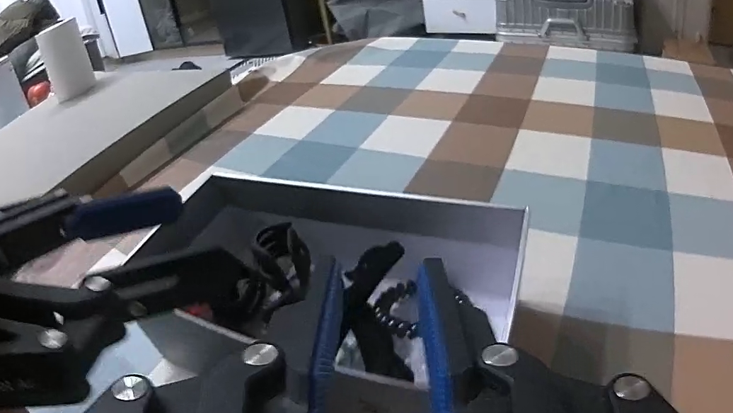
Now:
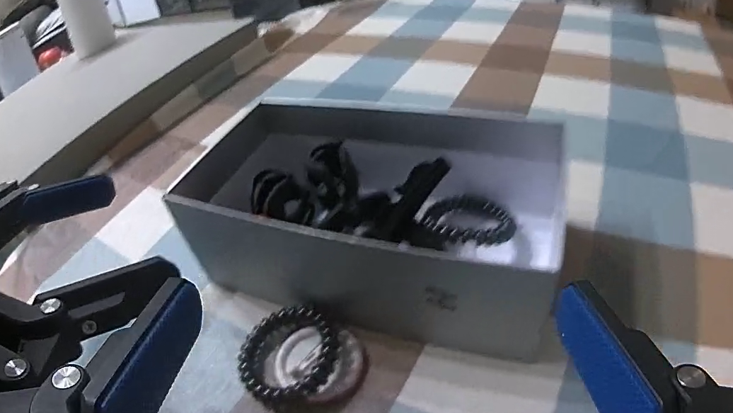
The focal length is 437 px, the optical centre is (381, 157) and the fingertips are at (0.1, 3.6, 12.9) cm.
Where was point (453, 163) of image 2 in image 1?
[408, 248]
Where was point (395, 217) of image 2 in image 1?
[344, 304]
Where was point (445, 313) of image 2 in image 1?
out of view
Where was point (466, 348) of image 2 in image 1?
out of view
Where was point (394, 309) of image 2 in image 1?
[333, 411]
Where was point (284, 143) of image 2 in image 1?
[238, 218]
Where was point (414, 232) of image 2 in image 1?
[362, 323]
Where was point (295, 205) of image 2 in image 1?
[245, 285]
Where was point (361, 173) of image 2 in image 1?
[313, 253]
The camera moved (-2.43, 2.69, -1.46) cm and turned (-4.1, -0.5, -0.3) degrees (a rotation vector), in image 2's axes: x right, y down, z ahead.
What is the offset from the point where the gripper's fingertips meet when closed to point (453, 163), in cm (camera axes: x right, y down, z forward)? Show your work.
Same point in image 1: (408, 248)
Lens distortion: small
Without the rotation = (408, 248) rotated by (4.1, 0.5, 0.3) degrees = (411, 216)
Parallax in y = 216 - 163 = 53 px
Pixels from centre = 216 - 157 = 59 px
Depth = (focal length × move down - pixels from centre × move ahead) / parallax = (437 × 2.69 - 59 × (-1.46)) / 53 = (1175.53 - (-86.14)) / 53 = 1261.67 / 53 = 23.8 cm
Right of the camera = (x - centre x) × depth / focal length = (453 - 381) × 23.8 / 437 = 3.9 cm
Down from the camera = (y - centre y) × depth / focal length = (163 - 157) × 23.8 / 437 = 0.3 cm
From the fingertips = (right, down, depth) - fingertips = (3.9, 0.3, 23.8) - (0.1, 3.6, 12.9) = (3.8, -3.3, 10.9) cm
Is that point where the fingertips would close? no
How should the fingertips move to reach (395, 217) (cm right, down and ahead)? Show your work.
Same point in image 1: (344, 304)
Lens distortion: too large to triangulate
Depth by eye ≈ 22.0 cm
Right of the camera = (x - centre x) × depth / focal length = (395 - 381) × 22.0 / 437 = 0.7 cm
Down from the camera = (y - centre y) × depth / focal length = (217 - 157) × 22.0 / 437 = 3.0 cm
From the fingertips = (right, down, depth) - fingertips = (0.7, 3.0, 22.0) - (0.1, 3.6, 12.9) = (0.6, -0.6, 9.1) cm
Is that point where the fingertips would close? no
